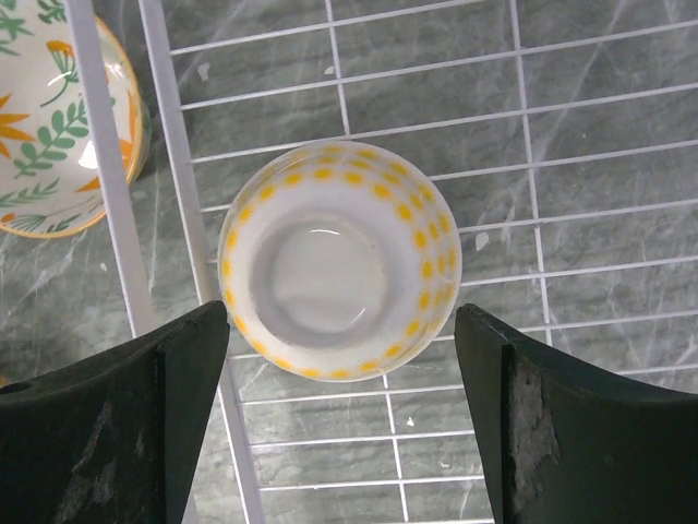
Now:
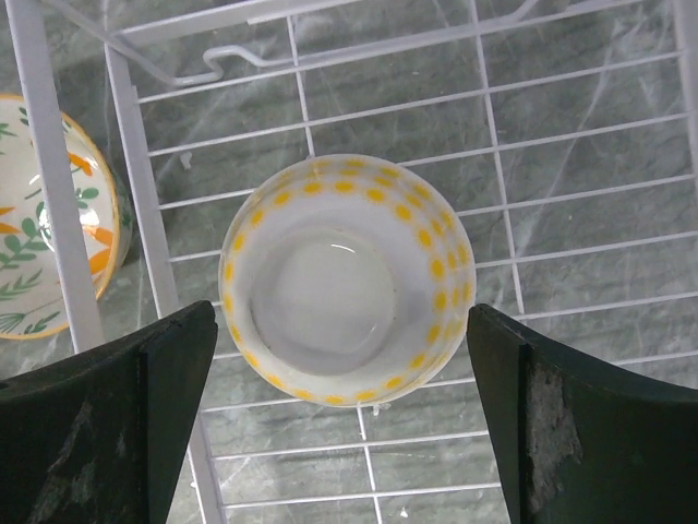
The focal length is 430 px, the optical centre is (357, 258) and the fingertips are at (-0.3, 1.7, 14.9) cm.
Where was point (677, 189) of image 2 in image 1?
[692, 109]
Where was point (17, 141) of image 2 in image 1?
[34, 40]
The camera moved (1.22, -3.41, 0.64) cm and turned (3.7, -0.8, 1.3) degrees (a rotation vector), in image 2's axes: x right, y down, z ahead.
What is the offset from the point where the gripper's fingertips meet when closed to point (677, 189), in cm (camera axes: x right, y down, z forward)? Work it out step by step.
Same point in image 1: (692, 109)
Lens distortion: small
With the camera's turn undone = (692, 109) rotated by (-3.7, 0.8, -1.3) degrees = (692, 131)
Disparity in y = 131 - 189 = -58 px
Pixels from centre = 131 - 258 = -127 px
Depth = (focal length * move down - pixels from centre * move ahead) / disparity = (430 * (-3.41) - (-127) * 0.64) / (-58) = (-1466.3 - (-81.28)) / (-58) = -1385.02 / (-58) = 23.9 cm
Right of the camera ≈ 18.1 cm
Down from the camera ≈ -3.9 cm
From the fingertips = (right, down, depth) - fingertips = (18.1, -3.9, 23.9) - (-0.3, 1.7, 14.9) = (18.4, -5.6, 9.0) cm
Between the fingers? no
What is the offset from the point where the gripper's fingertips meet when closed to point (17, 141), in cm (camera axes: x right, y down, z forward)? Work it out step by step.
Same point in image 1: (34, 40)
Lens distortion: small
With the camera's turn undone = (34, 40) rotated by (-3.7, 0.8, -1.3) degrees = (48, 83)
Disparity in y = 83 - 141 = -58 px
Pixels from centre = 83 - 258 = -175 px
Depth = (focal length * move down - pixels from centre * move ahead) / disparity = (430 * (-3.41) - (-175) * 0.64) / (-58) = (-1466.3 - (-112)) / (-58) = -1354.3 / (-58) = 23.3 cm
Right of the camera ≈ -18.6 cm
Down from the camera ≈ -6.5 cm
From the fingertips = (right, down, depth) - fingertips = (-18.6, -6.5, 23.3) - (-0.3, 1.7, 14.9) = (-18.3, -8.2, 8.4) cm
Between the fingers? no
